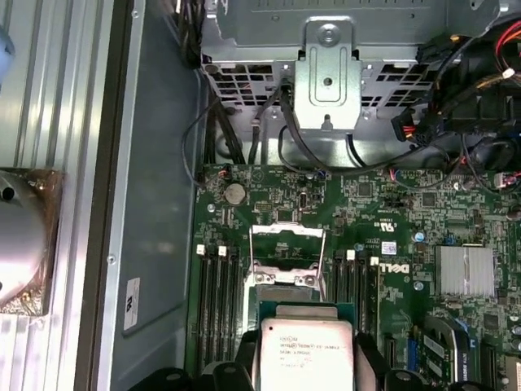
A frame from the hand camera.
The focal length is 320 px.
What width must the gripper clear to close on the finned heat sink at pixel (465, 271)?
1.9 in
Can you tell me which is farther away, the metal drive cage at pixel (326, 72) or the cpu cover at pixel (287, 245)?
the cpu cover
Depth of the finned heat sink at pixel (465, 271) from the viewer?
10.9 in
